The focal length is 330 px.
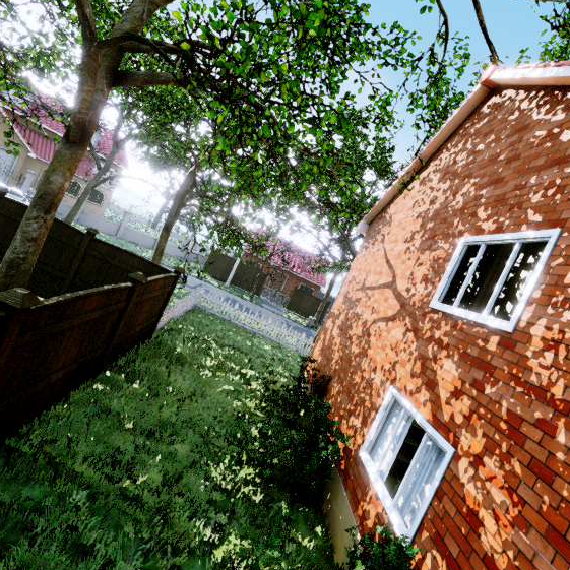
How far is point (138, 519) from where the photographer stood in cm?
458

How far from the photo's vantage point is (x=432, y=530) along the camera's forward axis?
3.90 meters

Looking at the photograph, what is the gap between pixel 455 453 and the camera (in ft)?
13.2

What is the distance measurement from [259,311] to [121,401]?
19526 mm

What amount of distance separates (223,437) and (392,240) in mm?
6690

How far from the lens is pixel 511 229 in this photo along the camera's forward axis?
15.5 feet

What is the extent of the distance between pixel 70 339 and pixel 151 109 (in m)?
13.6

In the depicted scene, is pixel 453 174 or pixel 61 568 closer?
pixel 61 568

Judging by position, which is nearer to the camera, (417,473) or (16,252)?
(417,473)

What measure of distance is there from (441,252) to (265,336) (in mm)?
13323

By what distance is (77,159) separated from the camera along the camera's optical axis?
656cm

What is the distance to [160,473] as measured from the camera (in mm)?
5302

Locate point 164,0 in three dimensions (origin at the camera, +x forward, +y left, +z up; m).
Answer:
(6.51, 2.48, 5.86)

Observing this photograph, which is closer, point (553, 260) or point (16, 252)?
point (553, 260)

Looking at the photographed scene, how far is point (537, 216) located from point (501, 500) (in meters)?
3.49

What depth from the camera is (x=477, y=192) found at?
6043 mm

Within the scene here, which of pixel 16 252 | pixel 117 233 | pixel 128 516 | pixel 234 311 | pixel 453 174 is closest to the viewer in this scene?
pixel 128 516

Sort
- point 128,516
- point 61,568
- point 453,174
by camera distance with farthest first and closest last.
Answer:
point 453,174 > point 128,516 > point 61,568

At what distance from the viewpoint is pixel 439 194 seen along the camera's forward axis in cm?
758

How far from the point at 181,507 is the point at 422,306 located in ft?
17.2

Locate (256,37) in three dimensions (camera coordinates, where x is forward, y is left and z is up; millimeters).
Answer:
(3477, 309, 2731)

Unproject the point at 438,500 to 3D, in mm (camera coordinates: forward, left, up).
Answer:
(4000, -1858, -2594)

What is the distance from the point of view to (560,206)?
4.04 m
